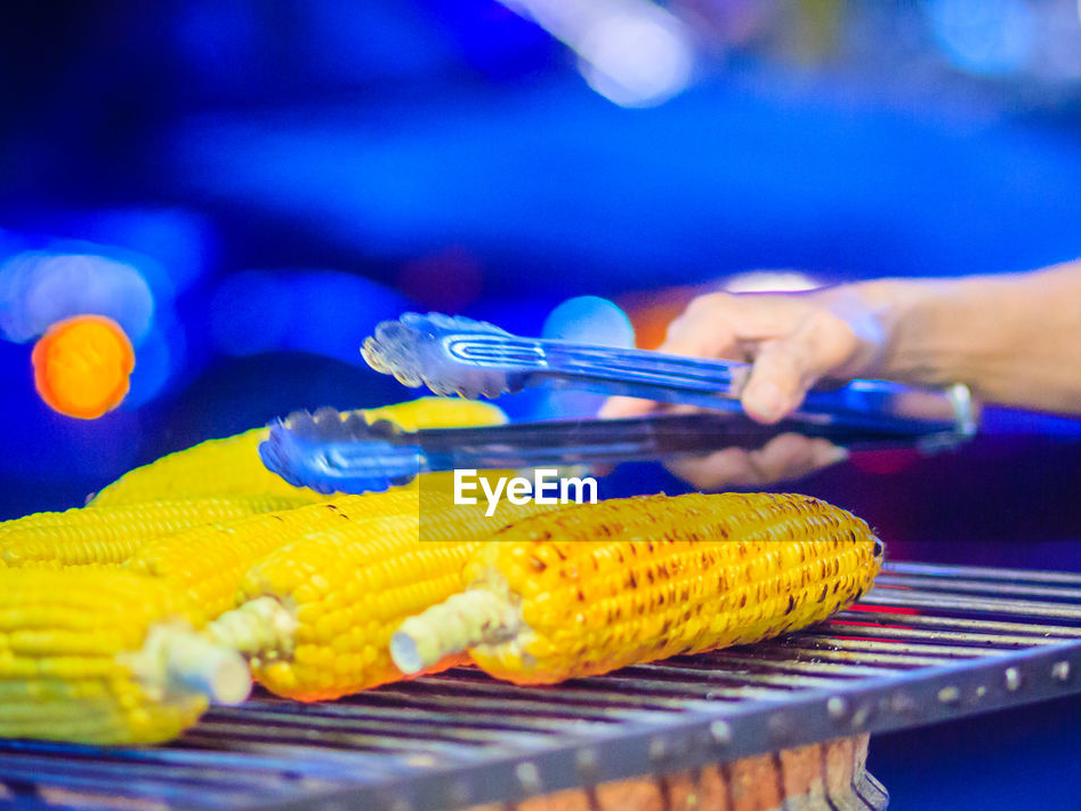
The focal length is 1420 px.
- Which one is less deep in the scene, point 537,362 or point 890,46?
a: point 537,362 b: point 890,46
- a: point 537,362
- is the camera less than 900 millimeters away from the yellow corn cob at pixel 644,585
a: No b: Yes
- b: Yes
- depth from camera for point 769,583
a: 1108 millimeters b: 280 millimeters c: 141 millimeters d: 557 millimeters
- d: 557 millimeters
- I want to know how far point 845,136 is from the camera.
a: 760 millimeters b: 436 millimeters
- a: 760 millimeters
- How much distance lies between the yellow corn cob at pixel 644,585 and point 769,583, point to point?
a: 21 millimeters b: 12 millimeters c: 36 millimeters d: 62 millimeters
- d: 62 millimeters
